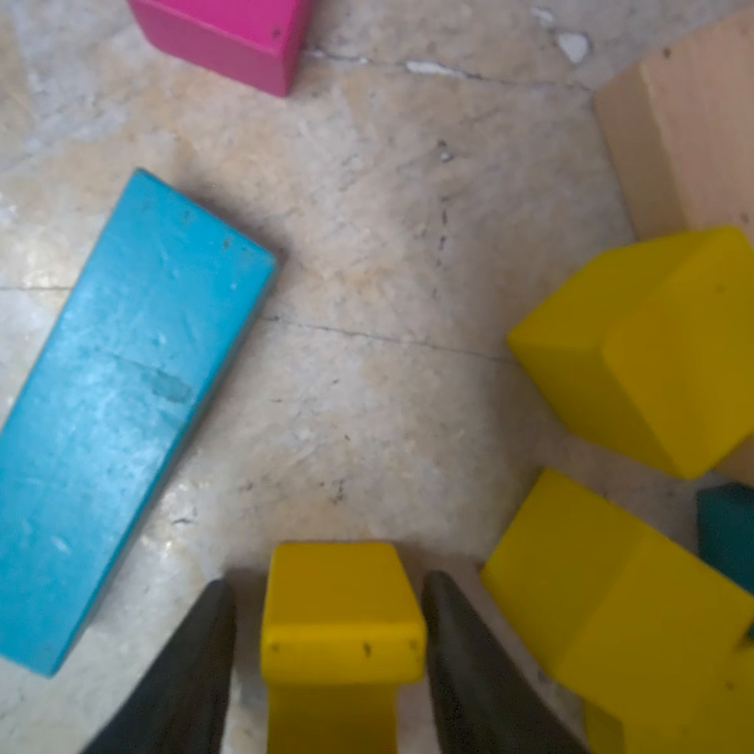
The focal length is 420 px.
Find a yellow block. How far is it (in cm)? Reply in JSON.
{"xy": [632, 621], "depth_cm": 7.7}
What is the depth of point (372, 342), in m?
0.096
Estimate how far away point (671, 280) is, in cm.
6.8
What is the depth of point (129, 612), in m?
0.098
